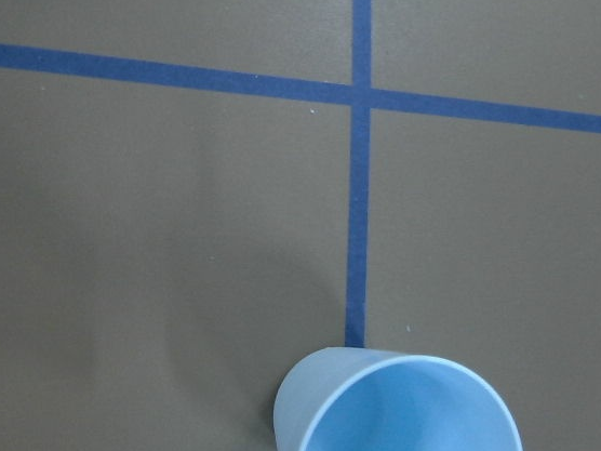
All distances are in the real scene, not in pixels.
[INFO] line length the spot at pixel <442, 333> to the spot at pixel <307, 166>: 11 centimetres
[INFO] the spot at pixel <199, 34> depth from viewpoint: 23 centimetres
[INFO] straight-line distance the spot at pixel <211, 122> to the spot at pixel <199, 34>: 4 centimetres
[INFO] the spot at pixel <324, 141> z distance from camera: 24 centimetres
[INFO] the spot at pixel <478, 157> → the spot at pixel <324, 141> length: 8 centimetres
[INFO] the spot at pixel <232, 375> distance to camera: 22 centimetres
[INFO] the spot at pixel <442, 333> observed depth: 25 centimetres
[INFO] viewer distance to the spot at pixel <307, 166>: 24 centimetres
